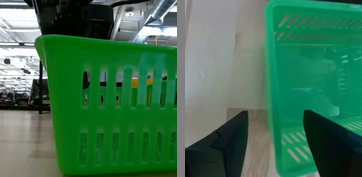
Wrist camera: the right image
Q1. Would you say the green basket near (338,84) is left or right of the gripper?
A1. Right.

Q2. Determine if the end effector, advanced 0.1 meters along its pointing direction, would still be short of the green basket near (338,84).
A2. Nope.

